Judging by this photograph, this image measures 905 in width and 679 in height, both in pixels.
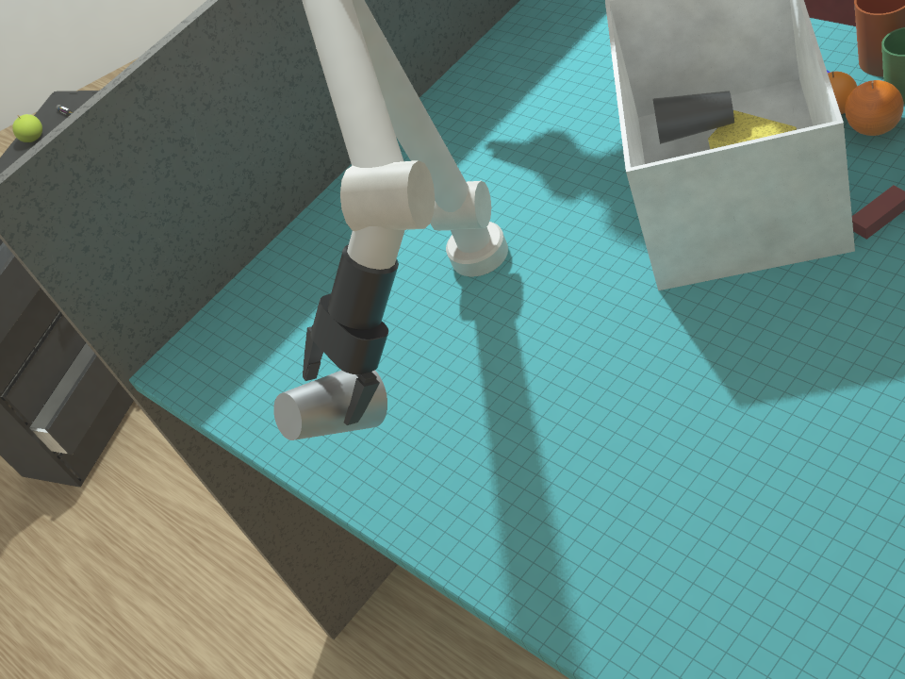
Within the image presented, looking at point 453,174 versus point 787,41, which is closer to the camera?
point 453,174

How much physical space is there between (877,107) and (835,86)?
8.3 cm

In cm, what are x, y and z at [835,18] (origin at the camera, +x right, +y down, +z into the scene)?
(74.4, -62.3, 229.1)

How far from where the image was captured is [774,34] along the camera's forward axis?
1.74 meters

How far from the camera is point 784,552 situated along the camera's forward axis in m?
1.30

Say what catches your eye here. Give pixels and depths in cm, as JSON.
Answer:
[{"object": "block", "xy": [879, 212], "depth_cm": 155.3}]

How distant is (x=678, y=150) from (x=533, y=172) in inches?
8.97

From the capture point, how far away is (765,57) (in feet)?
5.81

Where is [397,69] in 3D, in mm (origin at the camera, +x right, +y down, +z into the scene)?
(-67, -330, 1444)

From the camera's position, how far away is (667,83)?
5.930ft

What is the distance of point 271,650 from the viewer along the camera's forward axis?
8.119 ft

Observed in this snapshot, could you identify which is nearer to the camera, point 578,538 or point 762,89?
point 578,538

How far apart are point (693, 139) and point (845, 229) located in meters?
0.34

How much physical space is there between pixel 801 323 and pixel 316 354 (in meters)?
0.62

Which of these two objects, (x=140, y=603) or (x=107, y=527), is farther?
(x=107, y=527)

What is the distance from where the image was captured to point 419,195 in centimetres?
116.5

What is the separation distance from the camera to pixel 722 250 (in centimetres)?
155.3

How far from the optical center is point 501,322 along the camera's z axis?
5.463ft
